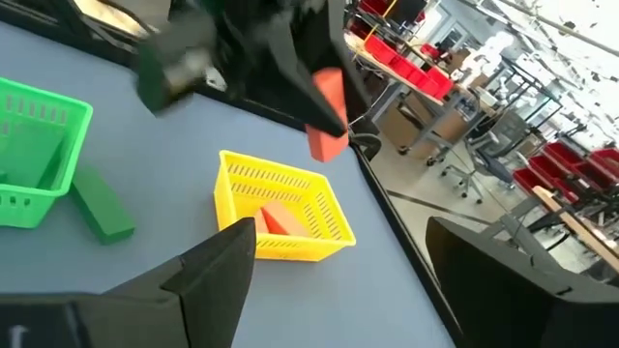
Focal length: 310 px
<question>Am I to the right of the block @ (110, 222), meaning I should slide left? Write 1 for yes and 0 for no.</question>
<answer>1</answer>
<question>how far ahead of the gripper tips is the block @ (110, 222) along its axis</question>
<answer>Approx. 12.9 centimetres.</answer>
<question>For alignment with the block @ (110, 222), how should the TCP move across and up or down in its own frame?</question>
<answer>Left by 17.4 centimetres; down by 6.9 centimetres.</answer>
